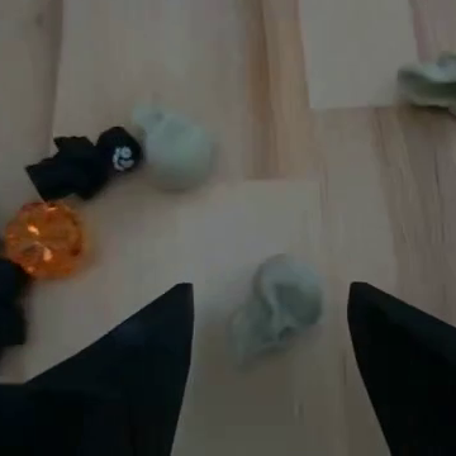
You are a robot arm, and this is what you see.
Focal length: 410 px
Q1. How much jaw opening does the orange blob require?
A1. Approximately 2.4 centimeters

